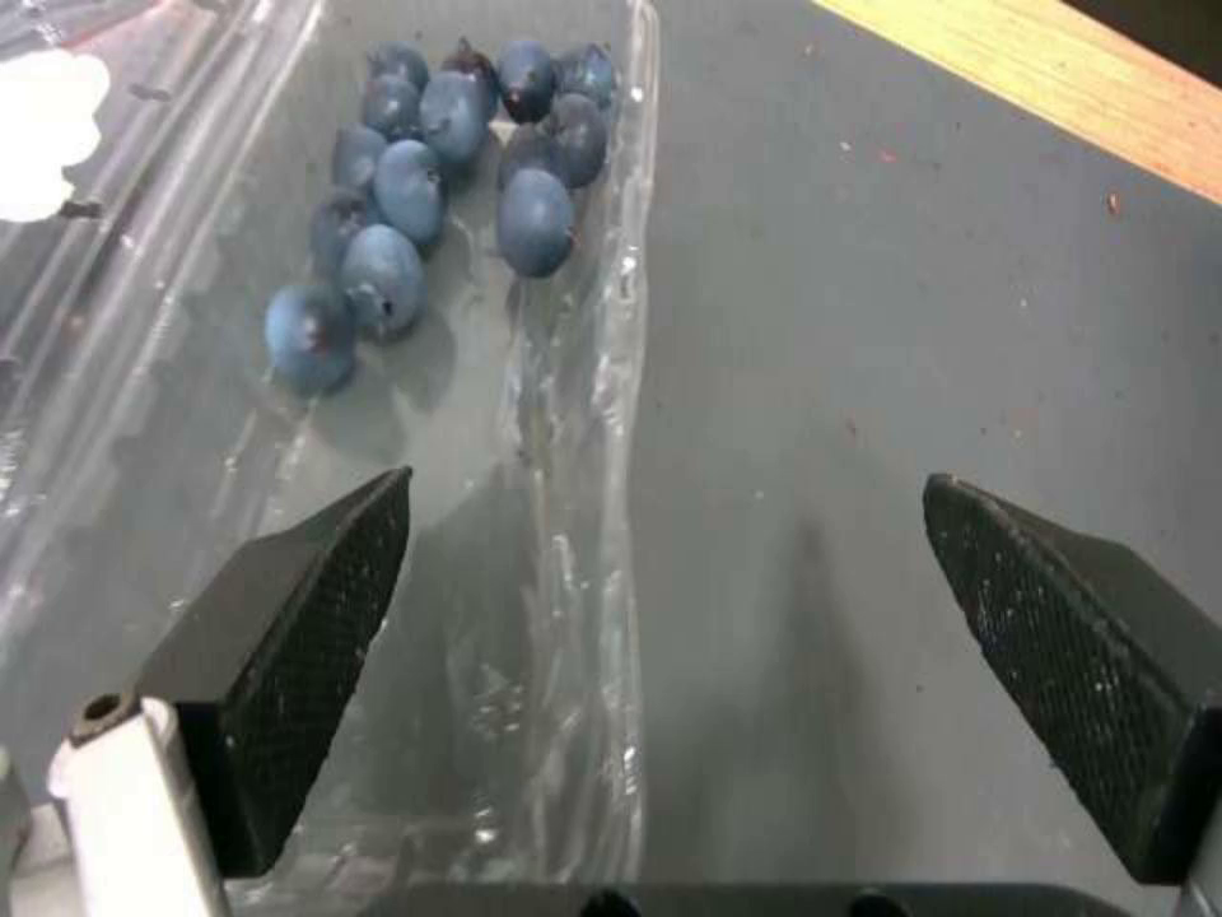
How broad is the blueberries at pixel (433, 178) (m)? About 0.019 m.
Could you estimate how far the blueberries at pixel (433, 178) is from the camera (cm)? About 16.7 cm.
